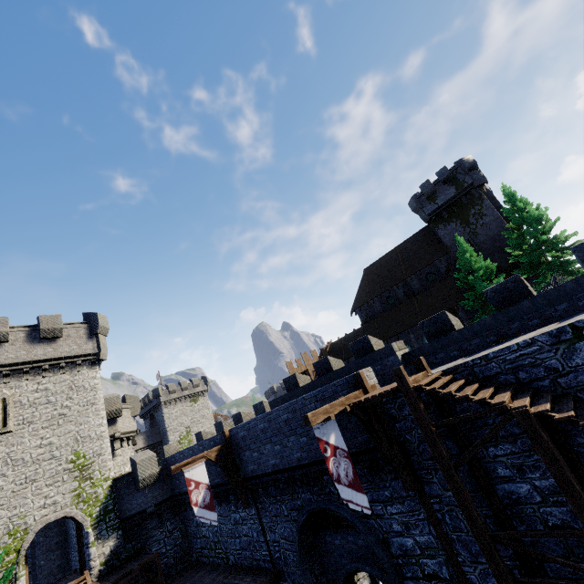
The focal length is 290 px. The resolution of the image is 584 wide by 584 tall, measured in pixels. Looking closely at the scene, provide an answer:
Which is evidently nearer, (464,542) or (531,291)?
(464,542)

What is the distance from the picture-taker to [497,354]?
27.8ft

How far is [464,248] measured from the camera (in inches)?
1102

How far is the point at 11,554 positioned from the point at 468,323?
120 ft

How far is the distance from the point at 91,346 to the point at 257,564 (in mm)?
19308

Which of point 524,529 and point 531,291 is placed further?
point 531,291

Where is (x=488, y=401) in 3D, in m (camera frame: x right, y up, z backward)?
(4.85, -2.71, -7.20)

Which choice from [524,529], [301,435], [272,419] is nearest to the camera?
[524,529]

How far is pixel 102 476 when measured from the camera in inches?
799

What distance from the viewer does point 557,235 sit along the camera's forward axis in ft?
75.9

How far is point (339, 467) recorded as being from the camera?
862 centimetres

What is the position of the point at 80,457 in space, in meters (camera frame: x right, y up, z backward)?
(-14.53, -11.39, -20.08)

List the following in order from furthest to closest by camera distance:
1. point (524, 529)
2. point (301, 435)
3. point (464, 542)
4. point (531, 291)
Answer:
point (301, 435)
point (531, 291)
point (464, 542)
point (524, 529)

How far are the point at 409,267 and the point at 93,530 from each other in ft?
127

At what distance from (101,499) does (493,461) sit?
23.6 meters

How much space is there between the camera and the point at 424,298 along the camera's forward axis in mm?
34594

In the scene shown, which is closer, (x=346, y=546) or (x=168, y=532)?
(x=346, y=546)

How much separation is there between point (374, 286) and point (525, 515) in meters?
34.8

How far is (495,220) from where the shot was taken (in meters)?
31.6

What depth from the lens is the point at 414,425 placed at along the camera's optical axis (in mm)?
10062

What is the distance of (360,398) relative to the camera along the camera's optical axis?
388 inches

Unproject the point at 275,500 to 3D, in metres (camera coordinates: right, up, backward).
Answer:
(-0.86, -10.57, -14.80)

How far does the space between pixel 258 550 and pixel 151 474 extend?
966 centimetres
